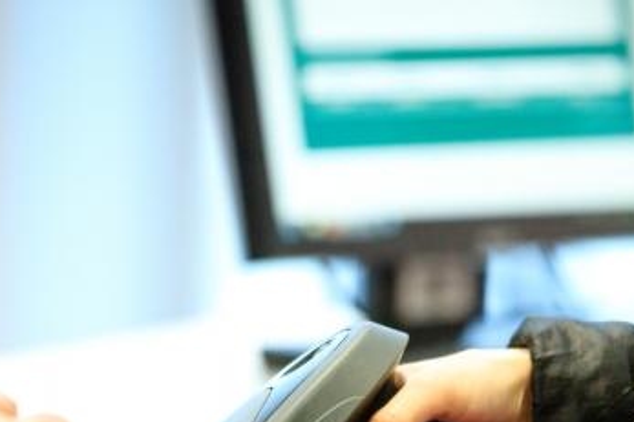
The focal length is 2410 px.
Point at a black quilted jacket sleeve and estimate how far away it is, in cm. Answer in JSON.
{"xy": [591, 413], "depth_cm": 123.5}
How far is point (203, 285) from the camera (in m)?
2.511
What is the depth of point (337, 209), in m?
1.762
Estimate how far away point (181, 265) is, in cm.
247.9
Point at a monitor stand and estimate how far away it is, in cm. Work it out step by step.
Pixel: (413, 302)
Edge pixels: (262, 351), (483, 282)
Size in the image = sqrt((483 - 262)**2 + (351 - 282)**2) = 232 px
Real size ~ 17.7 cm
Distance = focal length * real size / size in the image = 2410 * 17.7 / 232 = 183.9 cm
